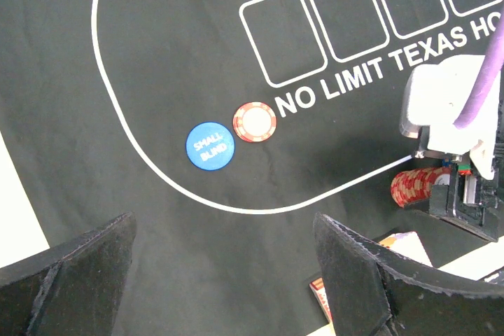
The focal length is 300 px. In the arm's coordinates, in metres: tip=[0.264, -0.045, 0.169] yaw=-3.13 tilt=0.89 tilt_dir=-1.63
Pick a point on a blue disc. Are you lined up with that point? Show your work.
Blue disc: at (210, 140)
Where the gripper would land if it went straight down: (216, 202)
Gap right in the picture ≈ -0.007 m
Gap up in the picture ≈ 0.062 m
Picture right, in the arm's axes = (cos(yaw), sin(yaw)) = (cos(-3.13), sin(-3.13)) = (-1.000, -0.012)
Picture up, in the arm's axes = (-sin(yaw), cos(yaw)) = (0.012, -1.000)
Move = gap right * picture right + gap up * picture up = -0.007 * (-1.000, -0.012) + 0.062 * (0.012, -1.000) = (0.008, -0.062) m
Target = tip + move = (0.264, -0.045) + (0.008, -0.062) = (0.272, -0.107) m
Length of the move = sqrt(0.008^2 + (-0.062)^2) = 0.063 m
Lined up (within 0.02 m)? 0.063 >= 0.02, so no
